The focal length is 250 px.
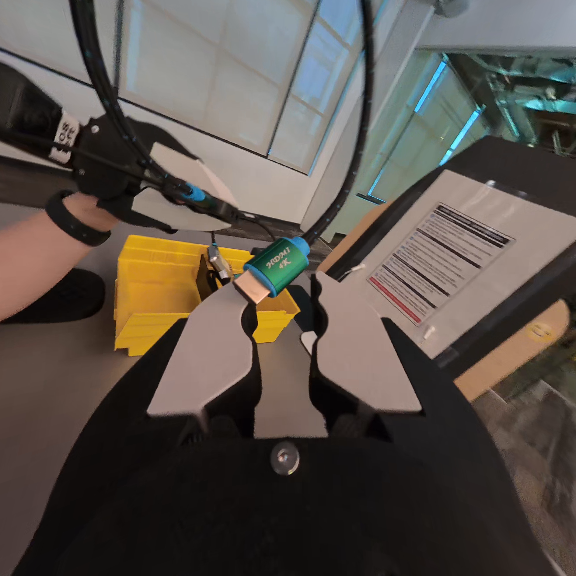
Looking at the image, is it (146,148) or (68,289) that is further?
(68,289)

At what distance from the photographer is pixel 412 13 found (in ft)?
8.469

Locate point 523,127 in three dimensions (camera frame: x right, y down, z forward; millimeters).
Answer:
(3888, -2645, 4037)

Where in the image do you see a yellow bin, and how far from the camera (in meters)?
(161, 299), 0.489 meters

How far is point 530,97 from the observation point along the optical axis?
3076 millimetres

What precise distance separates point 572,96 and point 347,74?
2.582 metres

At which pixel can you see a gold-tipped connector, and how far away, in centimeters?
[219,264], 47.8 centimeters

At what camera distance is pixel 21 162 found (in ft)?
6.726

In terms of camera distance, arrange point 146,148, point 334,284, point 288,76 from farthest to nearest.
point 288,76 > point 146,148 > point 334,284

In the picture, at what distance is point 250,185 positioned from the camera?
3104 millimetres

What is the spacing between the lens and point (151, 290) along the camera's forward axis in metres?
0.497

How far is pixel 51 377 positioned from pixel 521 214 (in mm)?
667

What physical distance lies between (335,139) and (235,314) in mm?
3830

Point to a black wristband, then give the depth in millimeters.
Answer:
(76, 222), 272 millimeters

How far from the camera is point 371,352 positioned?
0.079 meters

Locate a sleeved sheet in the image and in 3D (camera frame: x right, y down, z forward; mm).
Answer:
(437, 258), at (244, -48, 399)

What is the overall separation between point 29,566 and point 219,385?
41mm

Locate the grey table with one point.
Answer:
(42, 374)

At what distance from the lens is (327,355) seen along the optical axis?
0.078 m

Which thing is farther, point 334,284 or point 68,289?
point 68,289

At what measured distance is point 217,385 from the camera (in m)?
0.069

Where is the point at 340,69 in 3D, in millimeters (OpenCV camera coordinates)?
(604, -2531, 2839)
